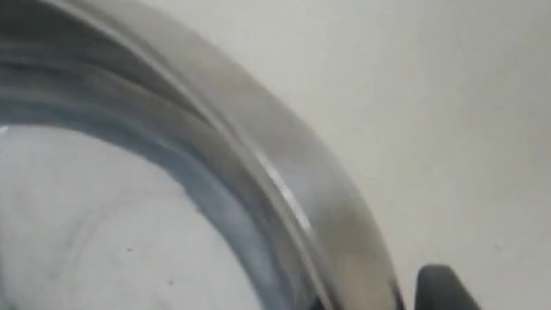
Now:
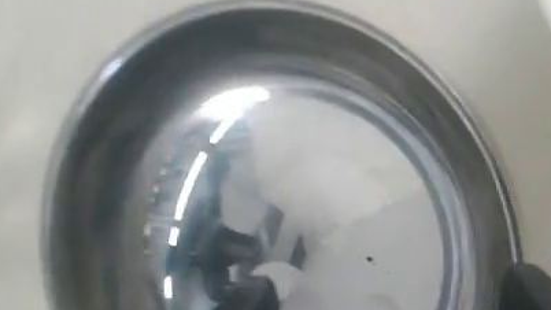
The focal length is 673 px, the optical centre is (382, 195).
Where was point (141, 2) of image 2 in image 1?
out of view
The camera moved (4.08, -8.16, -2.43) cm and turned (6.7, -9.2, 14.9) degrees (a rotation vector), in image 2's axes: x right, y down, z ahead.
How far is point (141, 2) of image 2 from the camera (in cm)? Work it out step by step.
In image 1: out of view, so can't triangulate
Estimated depth ~ 25.6 cm
